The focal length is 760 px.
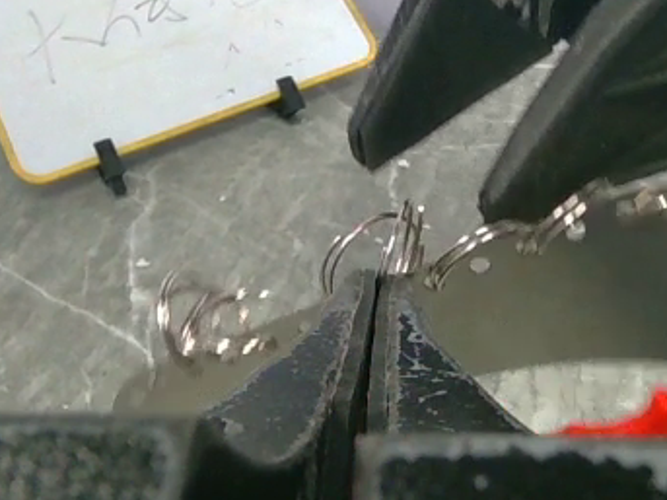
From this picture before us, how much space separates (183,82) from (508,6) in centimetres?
46.1

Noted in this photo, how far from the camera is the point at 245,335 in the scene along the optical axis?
0.45 meters

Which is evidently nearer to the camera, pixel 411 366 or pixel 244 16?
pixel 411 366

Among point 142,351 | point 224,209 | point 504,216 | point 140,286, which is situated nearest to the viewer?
point 504,216

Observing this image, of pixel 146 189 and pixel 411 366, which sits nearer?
pixel 411 366

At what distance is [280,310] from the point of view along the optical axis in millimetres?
464

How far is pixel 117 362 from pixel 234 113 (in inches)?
9.16

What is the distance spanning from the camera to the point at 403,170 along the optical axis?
55.1 centimetres

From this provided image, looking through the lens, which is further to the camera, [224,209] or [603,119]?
[224,209]

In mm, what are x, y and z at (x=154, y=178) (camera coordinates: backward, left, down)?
(-596, 135, -56)

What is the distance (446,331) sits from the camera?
42.2cm

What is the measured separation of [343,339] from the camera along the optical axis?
0.11 meters

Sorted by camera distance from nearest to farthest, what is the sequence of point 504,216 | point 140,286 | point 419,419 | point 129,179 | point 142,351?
point 419,419
point 504,216
point 142,351
point 140,286
point 129,179

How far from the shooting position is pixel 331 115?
624 mm

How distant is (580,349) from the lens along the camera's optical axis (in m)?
0.40

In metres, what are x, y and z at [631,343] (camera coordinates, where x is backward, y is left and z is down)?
(-0.396, -0.159, 0.050)

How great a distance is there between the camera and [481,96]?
0.617 ft

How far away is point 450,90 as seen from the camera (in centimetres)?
17.9

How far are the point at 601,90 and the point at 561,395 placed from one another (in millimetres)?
270

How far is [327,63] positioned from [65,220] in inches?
9.32

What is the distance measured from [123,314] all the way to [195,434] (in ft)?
1.52

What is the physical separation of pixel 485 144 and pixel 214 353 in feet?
0.83

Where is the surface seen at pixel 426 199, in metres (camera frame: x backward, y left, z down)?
(-0.521, -0.065, -0.035)
